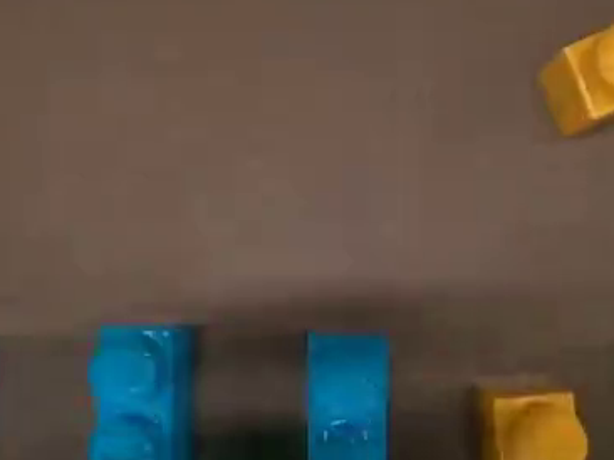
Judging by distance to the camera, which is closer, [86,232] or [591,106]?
[591,106]

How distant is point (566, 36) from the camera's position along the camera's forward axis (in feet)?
0.976

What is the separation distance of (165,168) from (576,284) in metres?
0.192

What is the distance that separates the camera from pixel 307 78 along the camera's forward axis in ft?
0.985

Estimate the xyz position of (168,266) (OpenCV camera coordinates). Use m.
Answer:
(-0.063, 0.017, 0.296)

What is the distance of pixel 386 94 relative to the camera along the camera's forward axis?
29.8cm

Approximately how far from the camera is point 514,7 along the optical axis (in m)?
0.299

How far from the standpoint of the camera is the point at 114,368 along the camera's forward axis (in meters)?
0.238

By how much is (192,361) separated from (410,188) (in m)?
0.125

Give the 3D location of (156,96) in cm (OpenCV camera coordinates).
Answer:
(-6.9, -6.1, 30.2)

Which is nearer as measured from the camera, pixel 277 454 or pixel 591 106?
pixel 591 106

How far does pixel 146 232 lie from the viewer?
0.297 m

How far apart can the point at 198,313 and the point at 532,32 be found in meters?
0.196

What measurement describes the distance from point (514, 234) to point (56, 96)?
219 mm

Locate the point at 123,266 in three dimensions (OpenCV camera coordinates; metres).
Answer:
(-0.085, 0.017, 0.297)

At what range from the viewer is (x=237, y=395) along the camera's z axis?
11.40 inches

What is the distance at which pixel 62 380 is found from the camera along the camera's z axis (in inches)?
11.55

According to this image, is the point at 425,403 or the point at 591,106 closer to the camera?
the point at 591,106

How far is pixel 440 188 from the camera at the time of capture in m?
0.294

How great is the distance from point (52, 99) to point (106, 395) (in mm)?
145

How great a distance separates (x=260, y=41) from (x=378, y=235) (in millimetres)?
104
